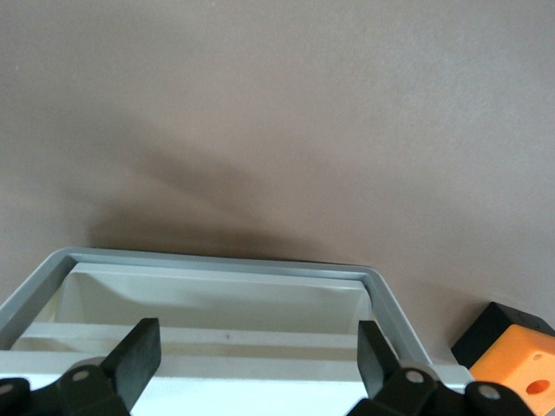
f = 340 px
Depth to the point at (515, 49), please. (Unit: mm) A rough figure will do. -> 240 mm.
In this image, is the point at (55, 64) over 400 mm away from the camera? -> Nope.
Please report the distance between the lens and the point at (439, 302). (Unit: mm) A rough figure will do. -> 342 mm.
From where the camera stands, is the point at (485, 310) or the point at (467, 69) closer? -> The point at (467, 69).
